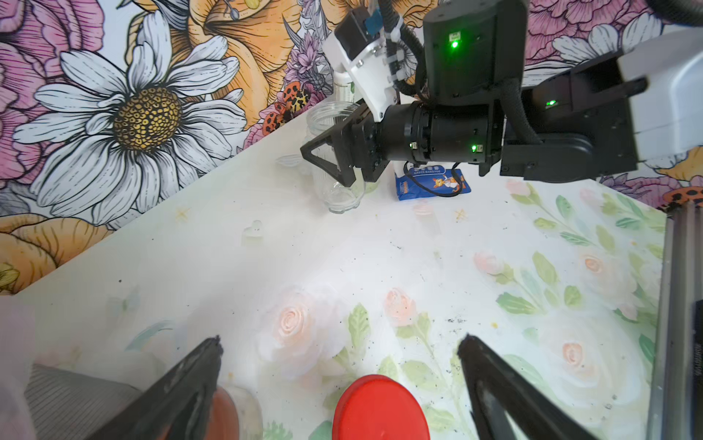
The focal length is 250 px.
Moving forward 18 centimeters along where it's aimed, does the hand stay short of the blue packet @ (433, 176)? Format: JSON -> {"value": true}
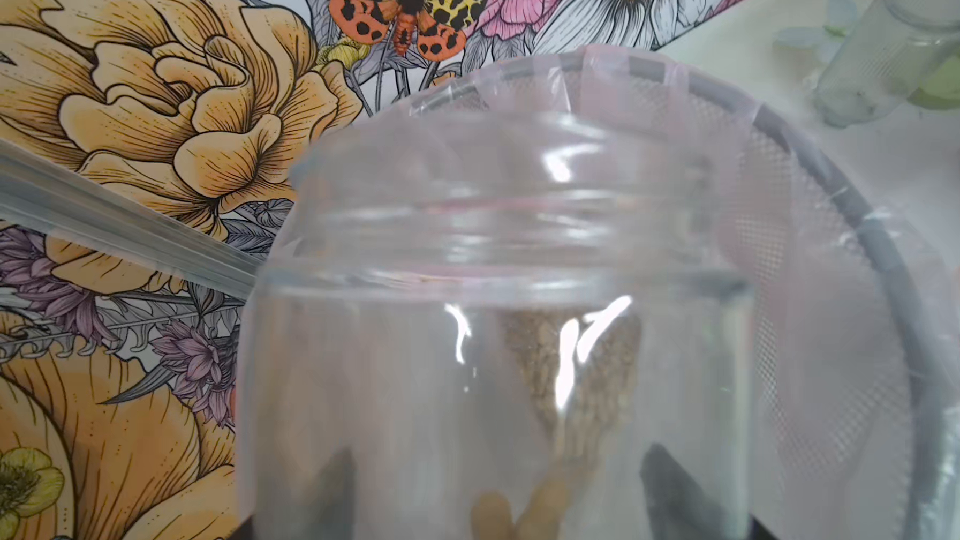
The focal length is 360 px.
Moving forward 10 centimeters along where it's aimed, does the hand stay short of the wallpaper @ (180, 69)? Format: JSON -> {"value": true}
